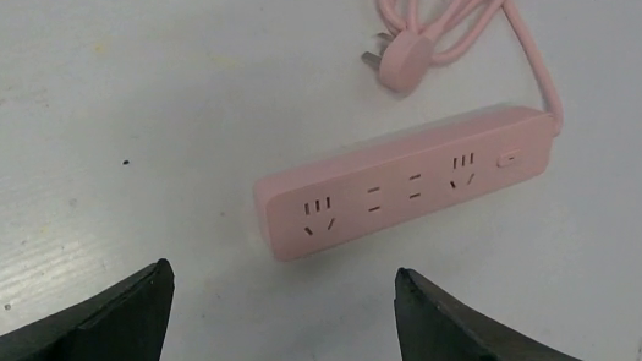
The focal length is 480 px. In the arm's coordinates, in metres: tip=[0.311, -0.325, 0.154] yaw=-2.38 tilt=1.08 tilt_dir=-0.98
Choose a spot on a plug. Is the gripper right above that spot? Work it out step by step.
Plug: at (402, 64)
Spot straight below the gripper: (224, 287)
Error right in the picture ≈ 0.101 m
Error up in the picture ≈ 0.137 m
Picture right, in the arm's axes = (cos(yaw), sin(yaw)) = (cos(-2.38), sin(-2.38)) = (-0.724, -0.690)
Picture up, in the arm's axes = (-sin(yaw), cos(yaw)) = (0.690, -0.724)
Move = error right · picture right + error up · picture up = 0.101 · (-0.724, -0.690) + 0.137 · (0.690, -0.724) = (0.021, -0.169) m
New position = tip + move = (0.311, -0.325) + (0.021, -0.169) = (0.332, -0.494) m
Length of the move = √(0.021² + (-0.169)²) = 0.170 m
Lined up (within 0.02 m)? 0.170 ≥ 0.02, so no
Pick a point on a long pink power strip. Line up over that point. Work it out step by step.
Long pink power strip: at (321, 204)
Spot straight below the gripper: (224, 287)
Error right in the picture ≈ 0.047 m
Error up in the picture ≈ 0.045 m
Picture right, in the arm's axes = (cos(yaw), sin(yaw)) = (cos(-2.38), sin(-2.38)) = (-0.724, -0.690)
Picture up, in the arm's axes = (-sin(yaw), cos(yaw)) = (0.690, -0.724)
Move = error right · picture right + error up · picture up = 0.047 · (-0.724, -0.690) + 0.045 · (0.690, -0.724) = (-0.003, -0.065) m
New position = tip + move = (0.311, -0.325) + (-0.003, -0.065) = (0.308, -0.390) m
Length of the move = √((-0.003)² + (-0.065)²) = 0.065 m
Already lined up (within 0.02 m)? 0.065 ≥ 0.02, so no
